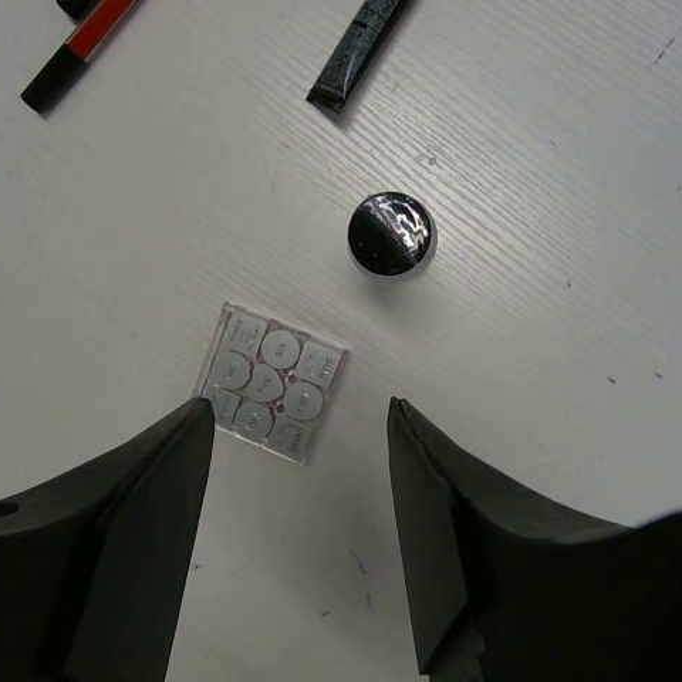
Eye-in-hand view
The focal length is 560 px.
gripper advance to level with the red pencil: 0.223 m
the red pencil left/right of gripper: left
